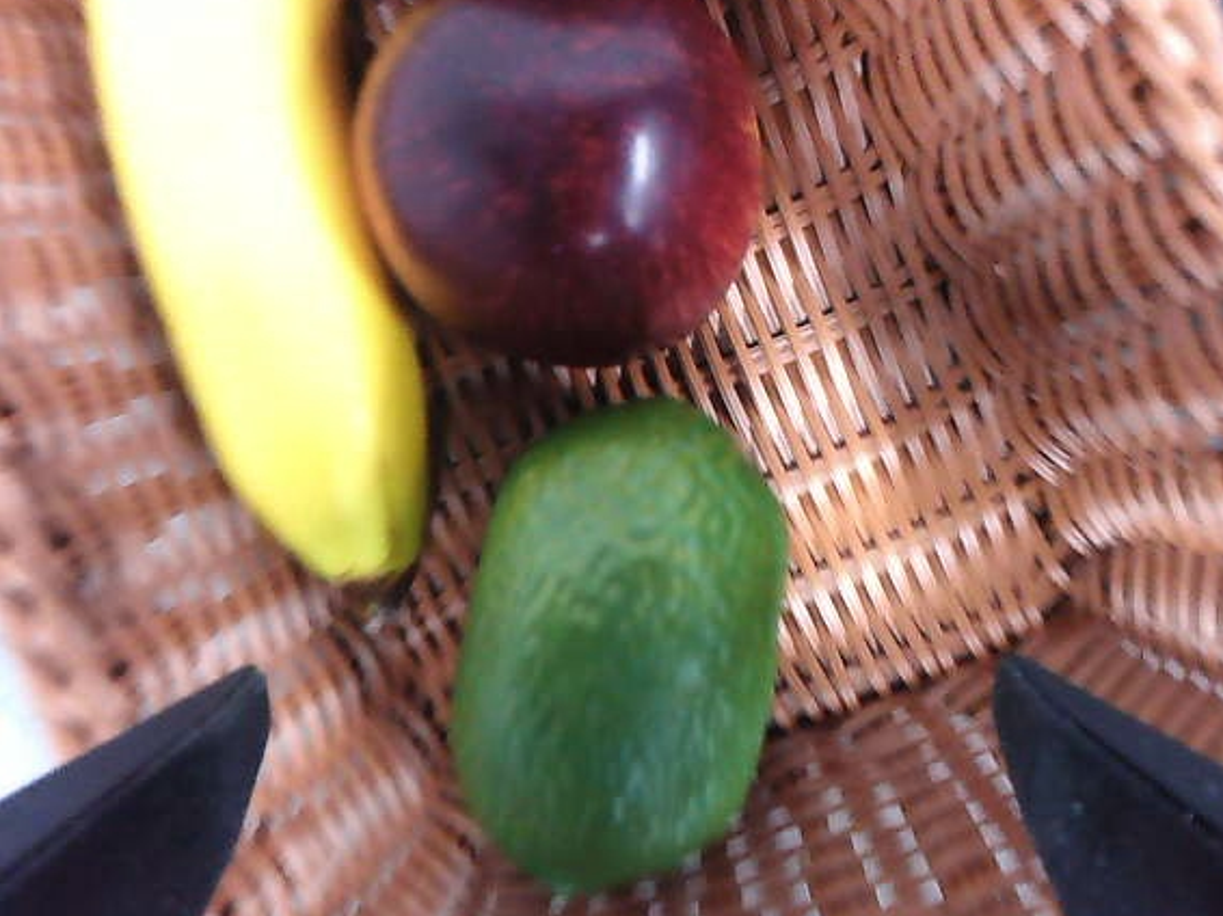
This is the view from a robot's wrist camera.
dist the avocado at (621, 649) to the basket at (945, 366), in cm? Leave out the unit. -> 8.8
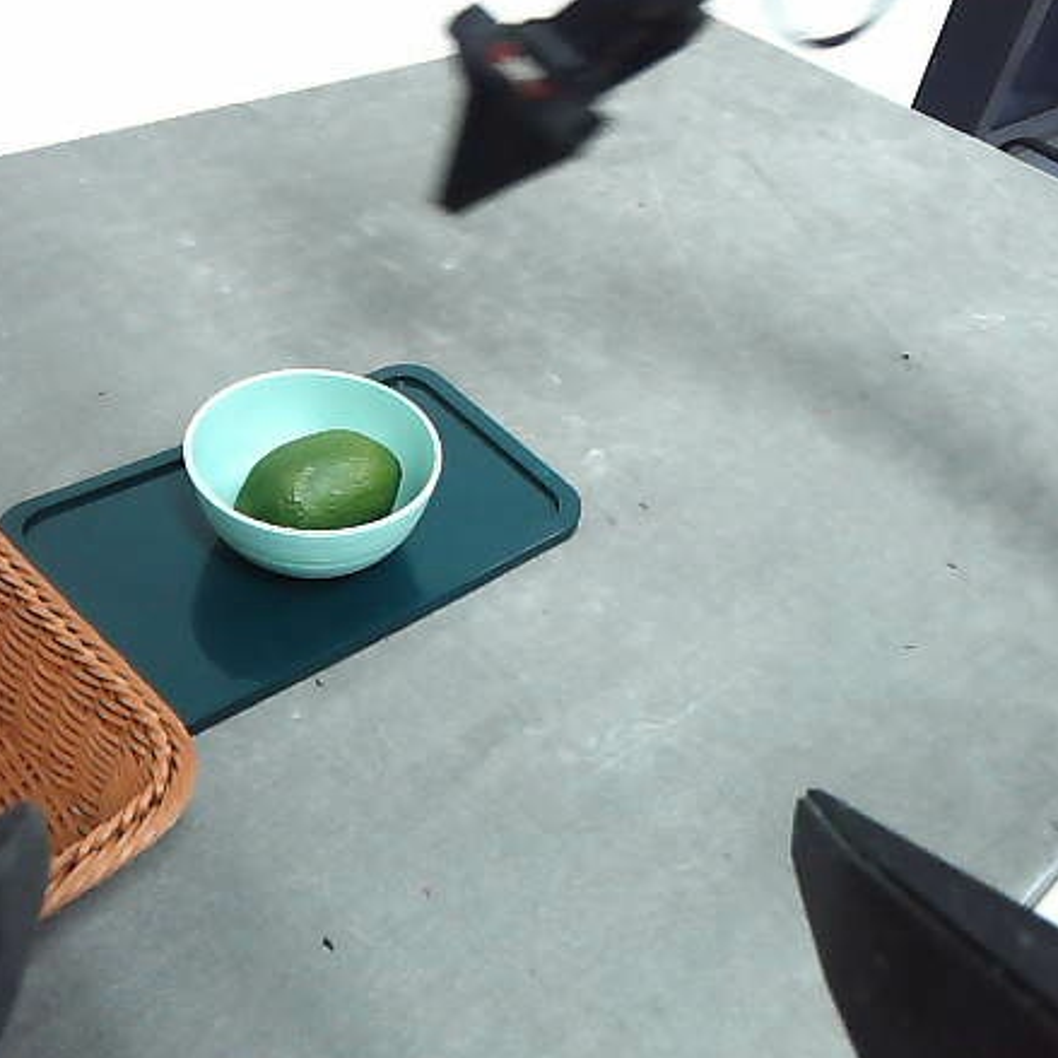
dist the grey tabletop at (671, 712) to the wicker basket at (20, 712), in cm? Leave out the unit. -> 27.9
